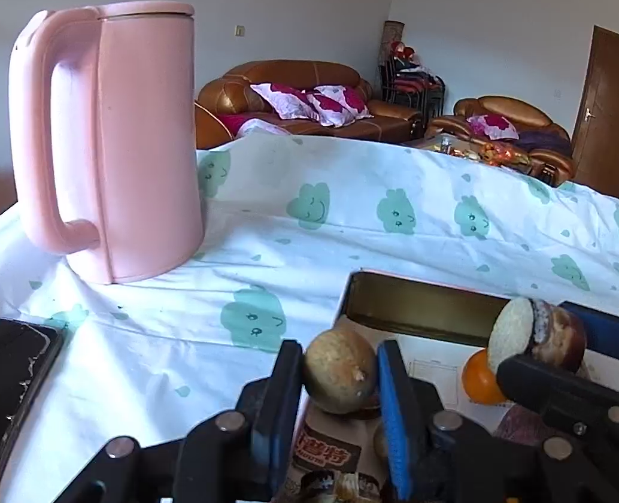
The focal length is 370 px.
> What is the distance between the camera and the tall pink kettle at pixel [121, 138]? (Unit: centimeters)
22.6cm, roughly.
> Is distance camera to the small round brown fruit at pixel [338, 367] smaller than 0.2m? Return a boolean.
true
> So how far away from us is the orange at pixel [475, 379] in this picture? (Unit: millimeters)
The depth is 182mm.
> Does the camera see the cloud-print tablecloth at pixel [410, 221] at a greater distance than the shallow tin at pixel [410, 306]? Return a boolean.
true
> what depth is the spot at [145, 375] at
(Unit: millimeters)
I'd say 187mm.
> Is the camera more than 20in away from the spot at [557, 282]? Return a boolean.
false
